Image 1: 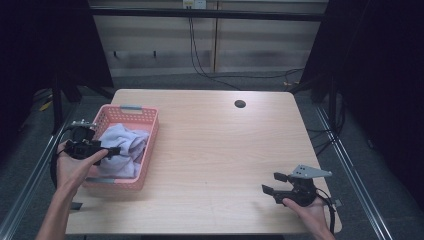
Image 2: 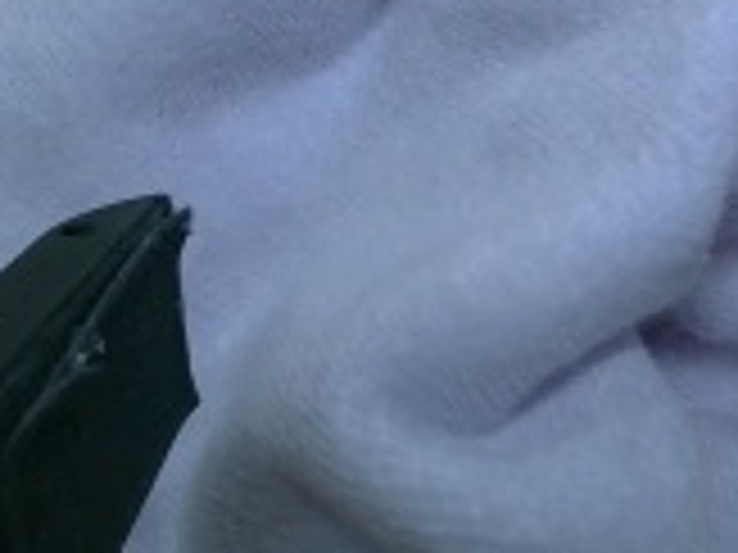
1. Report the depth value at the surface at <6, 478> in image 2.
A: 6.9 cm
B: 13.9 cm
A
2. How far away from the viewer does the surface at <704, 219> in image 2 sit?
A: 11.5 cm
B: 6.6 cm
A
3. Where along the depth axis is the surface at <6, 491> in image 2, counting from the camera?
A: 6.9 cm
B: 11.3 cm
A
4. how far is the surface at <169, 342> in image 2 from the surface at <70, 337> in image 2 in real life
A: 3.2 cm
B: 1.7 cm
B
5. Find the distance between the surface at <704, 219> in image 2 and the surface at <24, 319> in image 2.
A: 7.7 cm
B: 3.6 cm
A
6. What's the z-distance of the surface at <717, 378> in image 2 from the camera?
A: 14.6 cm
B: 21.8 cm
A
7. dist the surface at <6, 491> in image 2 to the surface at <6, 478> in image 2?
0.1 cm
